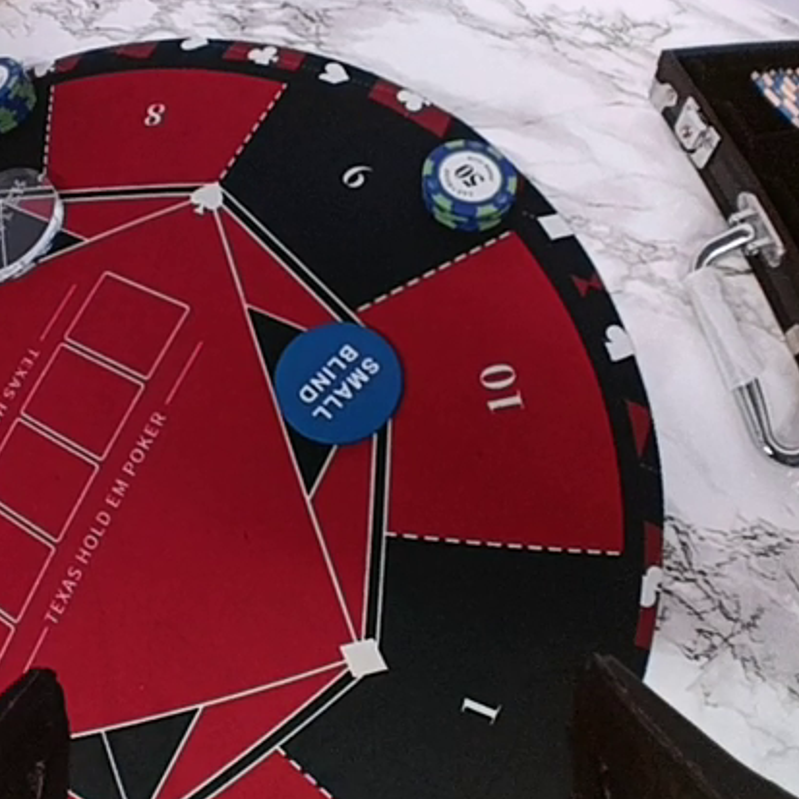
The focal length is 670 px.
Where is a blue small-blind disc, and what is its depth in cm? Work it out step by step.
Position in the image: (337, 374)
Edges: (275, 384), (401, 384)
Size in pixels = 401 - 275 = 126 px
True size ≈ 4.8 cm
Depth = focal length * true size / size in pixels = 670 * 4.8 / 126 = 25.5 cm
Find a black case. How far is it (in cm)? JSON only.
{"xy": [792, 190], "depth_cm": 24.6}
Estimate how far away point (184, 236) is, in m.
0.286
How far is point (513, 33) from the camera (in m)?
0.319
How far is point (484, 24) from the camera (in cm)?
32.3
